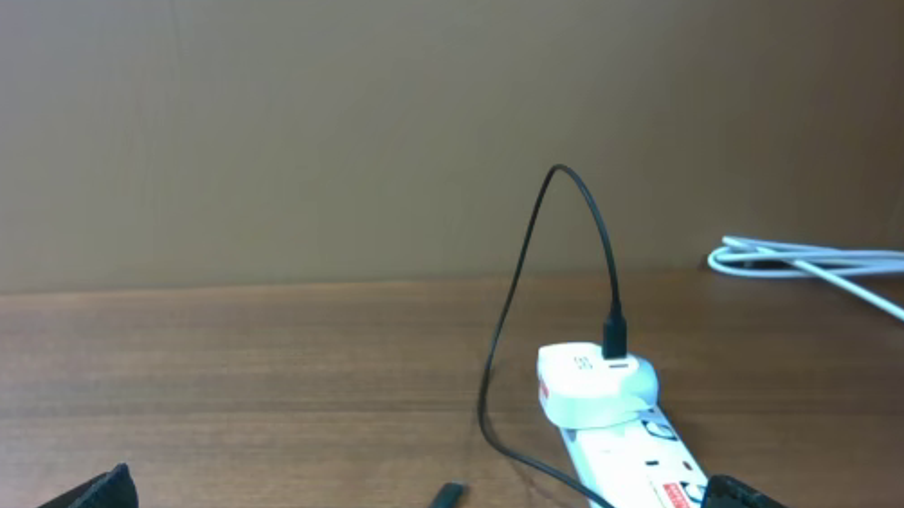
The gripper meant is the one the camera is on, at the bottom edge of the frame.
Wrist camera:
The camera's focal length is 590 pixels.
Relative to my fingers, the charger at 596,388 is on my right.
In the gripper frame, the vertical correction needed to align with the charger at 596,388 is 0.125 m down.
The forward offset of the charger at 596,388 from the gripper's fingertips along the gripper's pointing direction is 0.217 m.
